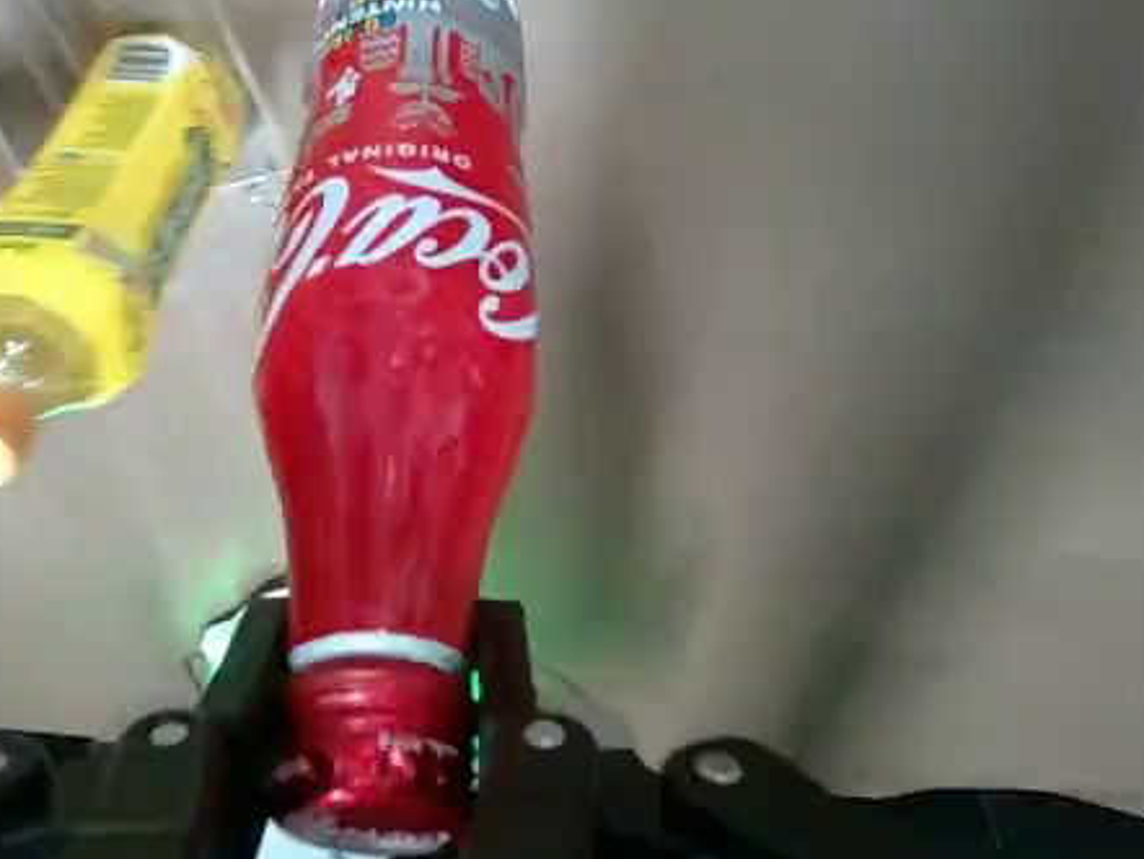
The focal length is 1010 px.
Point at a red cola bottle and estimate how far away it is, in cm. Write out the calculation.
Position in the image: (394, 381)
Edge pixels: (258, 389), (532, 408)
Size in pixels = sqrt((532 - 258)^2 + (408 - 389)^2) = 275 px
Physical size ≈ 4.5 cm
Distance = focal length * physical size / size in pixels = 1010 * 4.5 / 275 = 16.5 cm
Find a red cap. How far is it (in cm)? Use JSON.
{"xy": [376, 777], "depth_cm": 12.2}
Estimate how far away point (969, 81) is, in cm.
41.3
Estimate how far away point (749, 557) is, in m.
0.62
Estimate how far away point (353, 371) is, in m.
0.15
